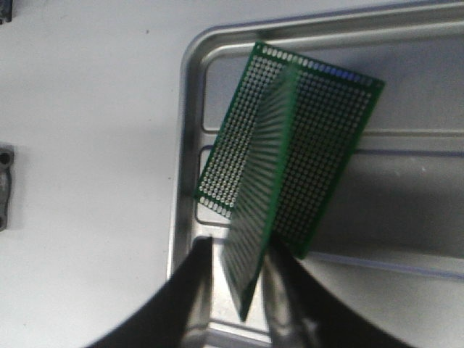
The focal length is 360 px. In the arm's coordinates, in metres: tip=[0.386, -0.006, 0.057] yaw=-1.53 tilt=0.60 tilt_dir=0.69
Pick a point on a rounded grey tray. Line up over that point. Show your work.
Rounded grey tray: at (190, 87)
Going straight down, the gripper lands at: (239, 263)
Gap right in the image ≈ -0.040 m
Gap up in the image ≈ 0.078 m
Image right, in the arm's axes = (cos(yaw), sin(yaw)) = (cos(-1.53), sin(-1.53)) = (0.041, -0.999)
Image up, in the arm's axes = (-sin(yaw), cos(yaw)) = (0.999, 0.041)
Move = gap right × image right + gap up × image up = -0.040 × (0.041, -0.999) + 0.078 × (0.999, 0.041) = (0.076, 0.043) m
Target = tip + move = (0.386, -0.006) + (0.076, 0.043) = (0.462, 0.037) m
Distance to move = √(0.076² + 0.043²) = 0.087 m
Lined up to begin with (within 0.02 m)? 0.087 ≥ 0.02, so no
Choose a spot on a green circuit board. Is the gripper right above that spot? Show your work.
Green circuit board: at (264, 196)
Going straight down, the gripper lands at: (239, 263)
Gap right in the image ≈ 0.012 m
Gap up in the image ≈ 0.022 m
Image right, in the arm's axes = (cos(yaw), sin(yaw)) = (cos(-1.53), sin(-1.53)) = (0.041, -0.999)
Image up, in the arm's axes = (-sin(yaw), cos(yaw)) = (0.999, 0.041)
Move = gap right × image right + gap up × image up = 0.012 × (0.041, -0.999) + 0.022 × (0.999, 0.041) = (0.022, -0.011) m
Target = tip + move = (0.386, -0.006) + (0.022, -0.011) = (0.408, -0.017) m
Distance to move = √(0.022² + (-0.011)²) = 0.025 m
Lined up (within 0.02 m)? 0.025 ≥ 0.02, so no
